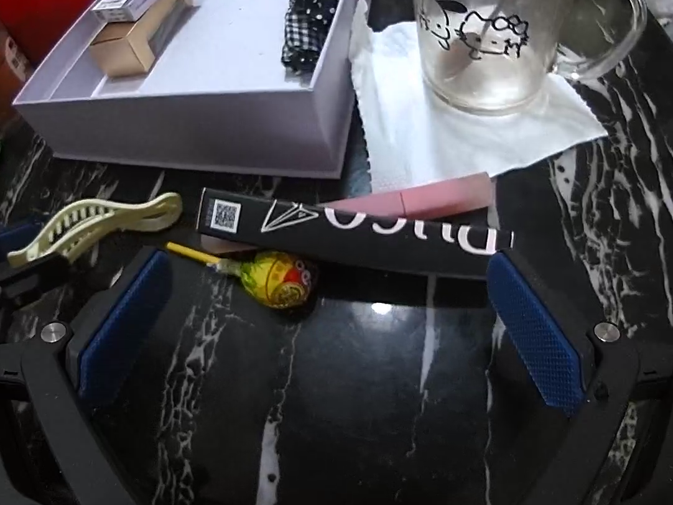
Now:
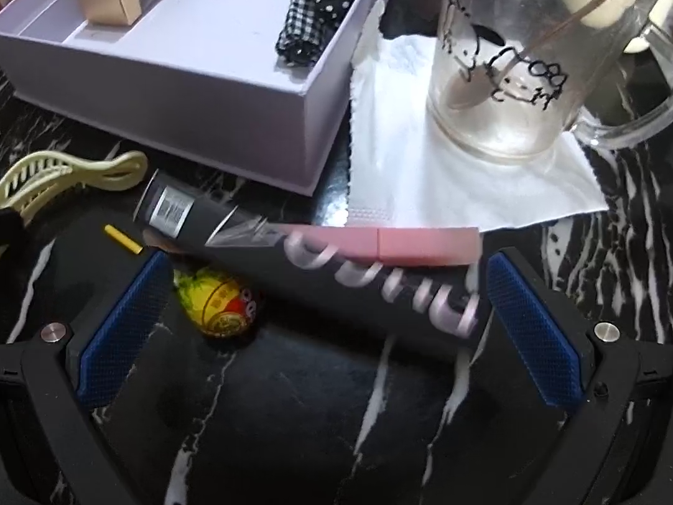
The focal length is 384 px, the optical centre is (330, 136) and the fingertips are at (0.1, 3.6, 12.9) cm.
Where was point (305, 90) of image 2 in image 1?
[311, 88]
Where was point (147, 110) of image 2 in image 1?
[180, 138]
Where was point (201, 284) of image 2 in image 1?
[260, 264]
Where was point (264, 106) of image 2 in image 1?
[281, 110]
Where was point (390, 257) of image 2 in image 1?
[416, 212]
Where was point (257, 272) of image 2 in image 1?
[304, 248]
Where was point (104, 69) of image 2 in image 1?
[133, 111]
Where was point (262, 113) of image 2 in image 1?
[280, 116]
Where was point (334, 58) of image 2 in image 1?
[331, 56]
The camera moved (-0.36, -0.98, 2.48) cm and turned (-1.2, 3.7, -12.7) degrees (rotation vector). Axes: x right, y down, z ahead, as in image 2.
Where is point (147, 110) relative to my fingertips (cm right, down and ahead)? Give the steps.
In image 1: (180, 138)
Lens distortion: large, but it has little effect on this depth
Corrected for the turn = (180, 138) rotated by (1.2, -3.7, 12.7) degrees = (155, 93)
Disparity in y = 93 − 110 = -17 px
Pixels from centre = 93 − 136 = -43 px
Depth = (focal length × move down − pixels from centre × move ahead) ÷ disparity = (384 × (-0.98) − (-43) × 2.48) ÷ (-17) = (-376.32 − (-106.64)) ÷ (-17) = -269.68 ÷ (-17) = 15.9 cm
Right of the camera ≈ -8.3 cm
Down from the camera ≈ -1.2 cm
From the fingertips = (right, down, depth) − fingertips = (-8.3, -1.2, 15.9) − (0.1, 3.6, 12.9) = (-8.4, -4.8, 3.0) cm
If I closed now, would that point be between the fingertips? no
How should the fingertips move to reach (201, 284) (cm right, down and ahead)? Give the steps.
In image 1: (260, 264)
Lens distortion: too large to triangulate
Depth ≈ 11.1 cm
Right of the camera ≈ -4.1 cm
Down from the camera ≈ 4.7 cm
From the fingertips = (right, down, depth) − fingertips = (-4.1, 4.7, 11.1) − (0.1, 3.6, 12.9) = (-4.2, 1.1, -1.8) cm
If I closed now, would that point be between the fingertips? maybe
